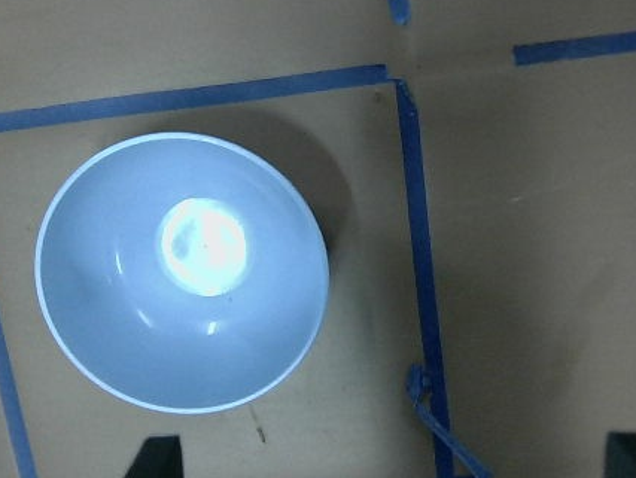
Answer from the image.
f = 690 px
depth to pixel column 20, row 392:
40.3 cm.
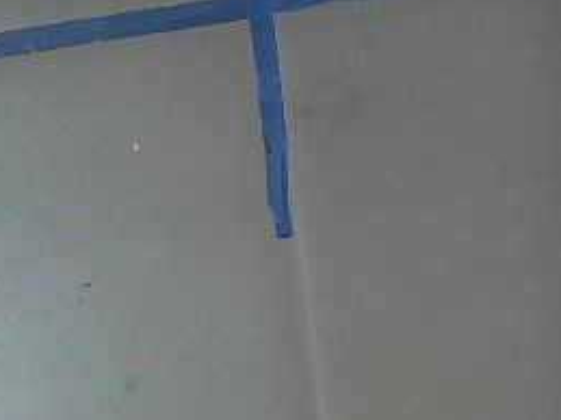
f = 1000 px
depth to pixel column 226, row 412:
46.5 cm.
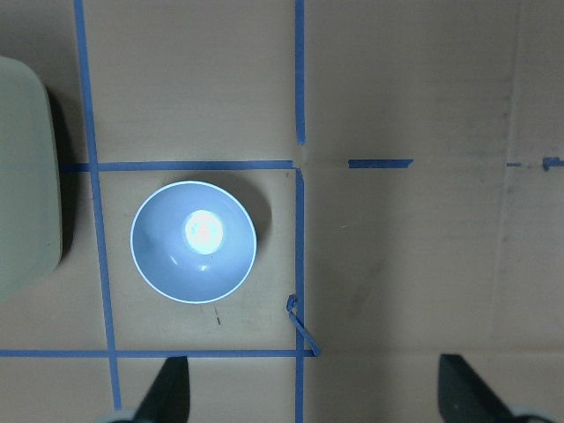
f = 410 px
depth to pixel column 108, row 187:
47.9 cm.
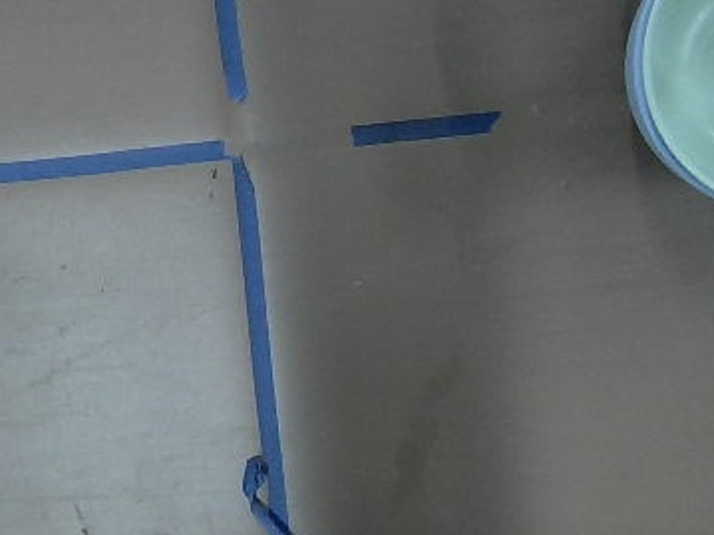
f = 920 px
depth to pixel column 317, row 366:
47.2 cm.
